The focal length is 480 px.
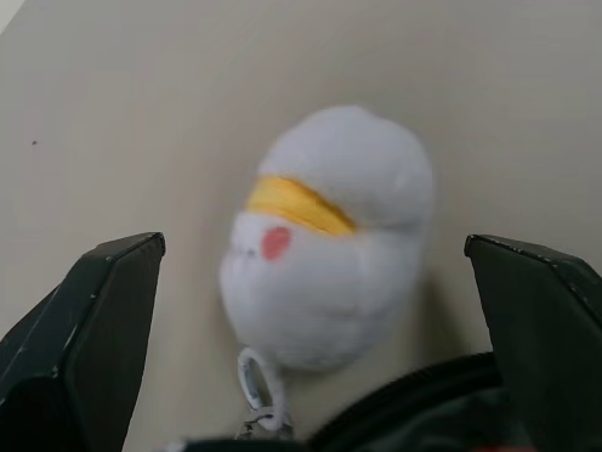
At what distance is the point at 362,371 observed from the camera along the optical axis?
0.118 meters

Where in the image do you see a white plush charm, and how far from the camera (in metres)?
[330,236], 0.112 metres

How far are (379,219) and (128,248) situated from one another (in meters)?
0.059

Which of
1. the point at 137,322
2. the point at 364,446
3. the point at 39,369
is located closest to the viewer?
the point at 39,369

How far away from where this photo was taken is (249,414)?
0.121 metres

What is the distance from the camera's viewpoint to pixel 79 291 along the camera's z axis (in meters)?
0.068

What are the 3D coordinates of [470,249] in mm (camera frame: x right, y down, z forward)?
(36, 5, 103)

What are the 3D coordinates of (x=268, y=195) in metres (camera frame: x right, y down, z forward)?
(-0.008, -0.008, 0.118)

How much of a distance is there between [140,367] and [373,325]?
56 millimetres

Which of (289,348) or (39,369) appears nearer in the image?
(39,369)

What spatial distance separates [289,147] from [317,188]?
14 mm

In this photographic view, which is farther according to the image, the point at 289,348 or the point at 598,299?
the point at 289,348

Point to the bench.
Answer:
(494, 38)

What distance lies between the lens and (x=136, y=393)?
0.080m

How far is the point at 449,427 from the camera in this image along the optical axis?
105mm

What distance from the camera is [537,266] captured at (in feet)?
0.260

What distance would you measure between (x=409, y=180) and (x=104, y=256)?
0.071 metres

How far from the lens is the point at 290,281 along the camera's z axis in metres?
0.110

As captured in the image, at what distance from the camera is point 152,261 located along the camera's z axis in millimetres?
94
